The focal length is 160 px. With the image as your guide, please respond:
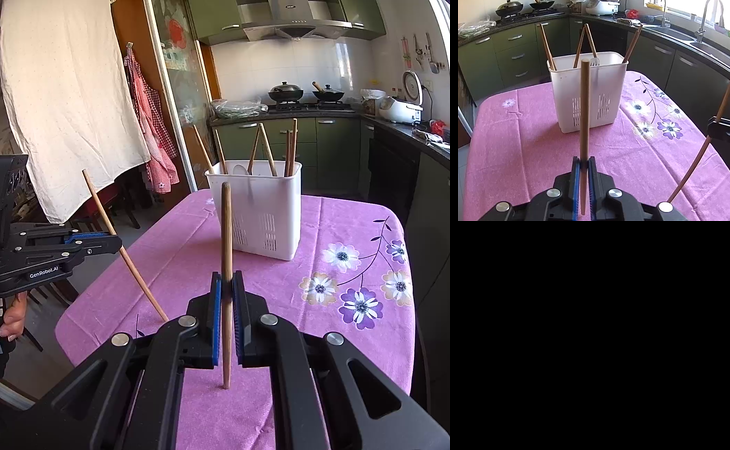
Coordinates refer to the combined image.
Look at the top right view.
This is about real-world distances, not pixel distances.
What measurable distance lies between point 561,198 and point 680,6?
179.6cm

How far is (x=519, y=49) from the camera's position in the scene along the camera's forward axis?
149.8cm

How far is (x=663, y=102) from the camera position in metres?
0.47

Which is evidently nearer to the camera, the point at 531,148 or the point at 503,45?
the point at 531,148

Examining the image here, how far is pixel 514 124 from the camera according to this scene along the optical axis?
37.3 centimetres

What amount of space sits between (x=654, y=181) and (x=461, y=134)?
4.715 feet

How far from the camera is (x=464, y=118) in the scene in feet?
3.24

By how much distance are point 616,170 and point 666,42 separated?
86.3 centimetres

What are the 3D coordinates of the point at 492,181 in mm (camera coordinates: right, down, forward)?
(-199, 137, 250)

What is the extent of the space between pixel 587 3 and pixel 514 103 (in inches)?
57.70

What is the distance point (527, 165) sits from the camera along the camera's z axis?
28.9 cm

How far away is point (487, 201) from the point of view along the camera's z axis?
0.22 m

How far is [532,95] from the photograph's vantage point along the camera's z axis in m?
0.47

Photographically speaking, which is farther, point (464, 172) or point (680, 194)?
point (464, 172)

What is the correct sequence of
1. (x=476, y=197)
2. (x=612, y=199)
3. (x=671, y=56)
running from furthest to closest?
(x=671, y=56) → (x=476, y=197) → (x=612, y=199)

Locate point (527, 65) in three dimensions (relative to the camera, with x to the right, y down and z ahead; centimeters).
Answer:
(-73.5, -52.4, 166.7)

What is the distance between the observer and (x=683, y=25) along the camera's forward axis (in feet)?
3.79
